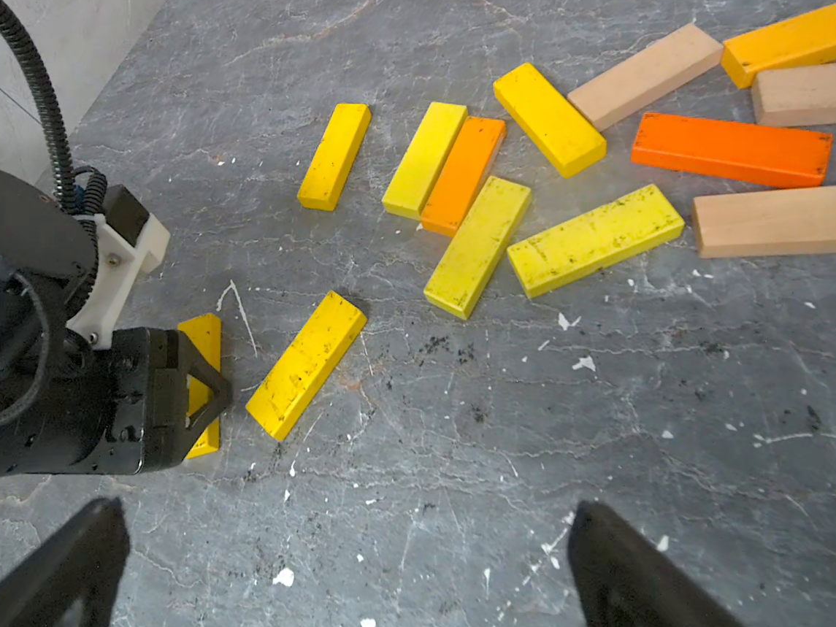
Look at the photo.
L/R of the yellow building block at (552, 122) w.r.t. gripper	right
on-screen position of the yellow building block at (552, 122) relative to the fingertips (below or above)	above
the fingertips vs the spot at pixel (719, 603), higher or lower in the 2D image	higher
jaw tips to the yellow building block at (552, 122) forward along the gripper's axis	10.5 in
